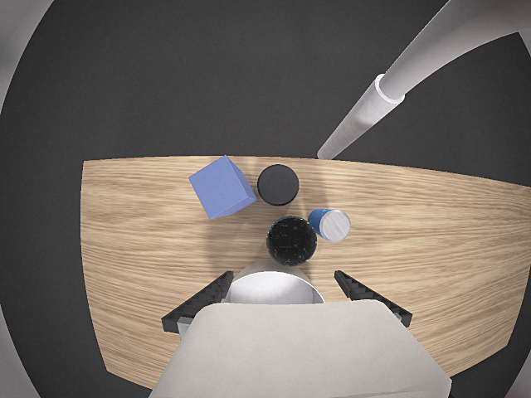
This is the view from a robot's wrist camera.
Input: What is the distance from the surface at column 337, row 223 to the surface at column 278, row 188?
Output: 14.8 cm.
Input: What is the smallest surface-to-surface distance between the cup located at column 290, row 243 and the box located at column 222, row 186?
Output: 5.4 cm.
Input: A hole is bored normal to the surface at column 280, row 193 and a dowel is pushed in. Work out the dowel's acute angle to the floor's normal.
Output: 0 deg.
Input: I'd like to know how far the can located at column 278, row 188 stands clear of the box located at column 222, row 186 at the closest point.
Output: 0.9 cm.
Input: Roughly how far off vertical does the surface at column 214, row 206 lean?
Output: 90 deg.
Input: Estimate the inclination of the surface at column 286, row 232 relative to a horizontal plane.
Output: 0 deg.
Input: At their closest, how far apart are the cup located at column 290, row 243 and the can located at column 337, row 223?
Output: 0.4 cm.
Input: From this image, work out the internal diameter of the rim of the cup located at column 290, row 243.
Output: 8.1 cm.
